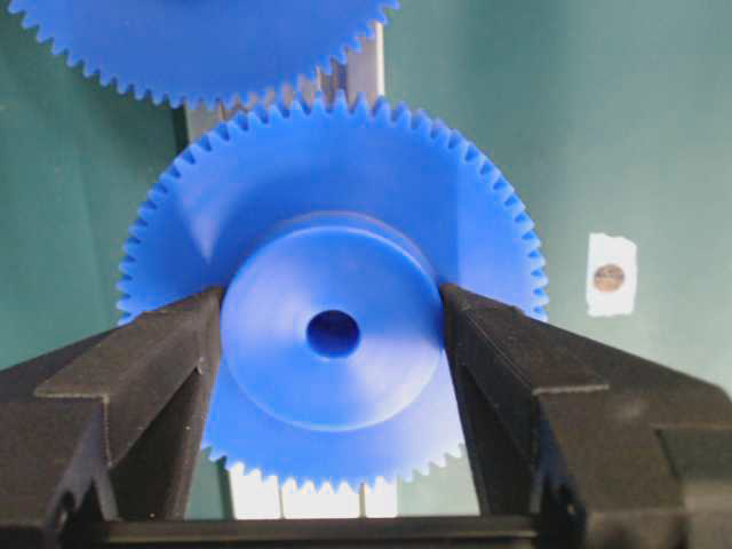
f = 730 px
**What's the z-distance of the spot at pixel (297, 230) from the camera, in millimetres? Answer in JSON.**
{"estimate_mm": 147}

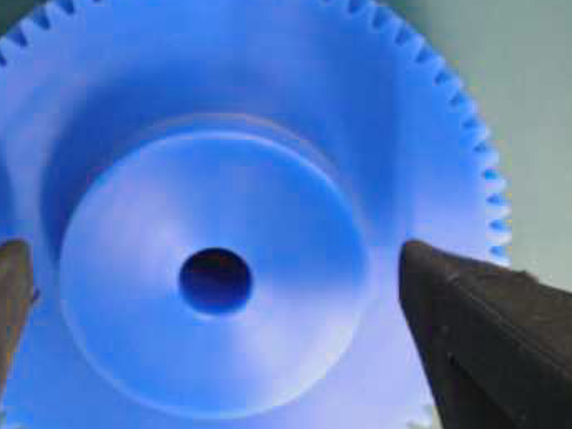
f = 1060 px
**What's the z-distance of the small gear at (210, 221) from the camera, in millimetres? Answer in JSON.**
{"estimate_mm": 172}

